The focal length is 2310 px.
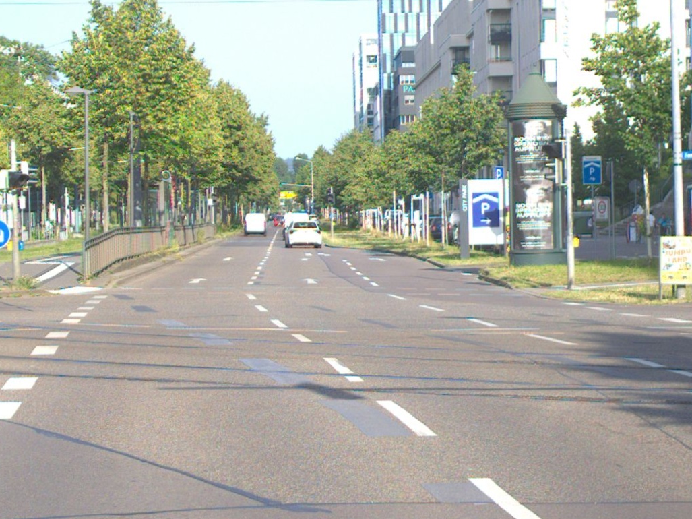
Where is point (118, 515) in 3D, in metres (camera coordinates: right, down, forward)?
(-1.14, 1.27, 11.54)

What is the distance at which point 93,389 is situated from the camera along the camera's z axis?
19.4 m

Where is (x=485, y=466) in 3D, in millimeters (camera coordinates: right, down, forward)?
(812, 1197, 13444)

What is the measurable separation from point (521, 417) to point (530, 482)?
3.78 metres

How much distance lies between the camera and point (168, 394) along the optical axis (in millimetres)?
18627

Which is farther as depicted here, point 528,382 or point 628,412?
point 528,382

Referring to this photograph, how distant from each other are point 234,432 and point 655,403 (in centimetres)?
387

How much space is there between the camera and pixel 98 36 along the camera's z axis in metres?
66.5

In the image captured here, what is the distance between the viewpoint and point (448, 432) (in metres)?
15.5

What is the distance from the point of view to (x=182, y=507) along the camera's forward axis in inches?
464

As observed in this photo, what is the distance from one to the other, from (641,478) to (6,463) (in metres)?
3.76

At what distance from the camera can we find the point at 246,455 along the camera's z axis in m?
14.1

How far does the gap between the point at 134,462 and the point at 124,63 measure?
52.6 m

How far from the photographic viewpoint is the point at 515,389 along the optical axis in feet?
63.5

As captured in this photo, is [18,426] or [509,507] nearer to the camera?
[509,507]

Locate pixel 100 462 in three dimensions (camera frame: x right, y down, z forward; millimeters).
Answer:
(-1474, 1208, 13807)

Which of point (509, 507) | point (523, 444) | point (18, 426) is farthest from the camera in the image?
point (18, 426)

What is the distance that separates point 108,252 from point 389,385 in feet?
113

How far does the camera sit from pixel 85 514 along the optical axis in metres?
11.5

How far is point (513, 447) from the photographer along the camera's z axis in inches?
573

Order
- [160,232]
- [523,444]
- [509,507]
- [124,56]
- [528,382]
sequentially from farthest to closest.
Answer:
1. [160,232]
2. [124,56]
3. [528,382]
4. [523,444]
5. [509,507]

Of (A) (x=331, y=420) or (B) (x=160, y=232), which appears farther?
(B) (x=160, y=232)

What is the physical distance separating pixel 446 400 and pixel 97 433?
3.38 meters
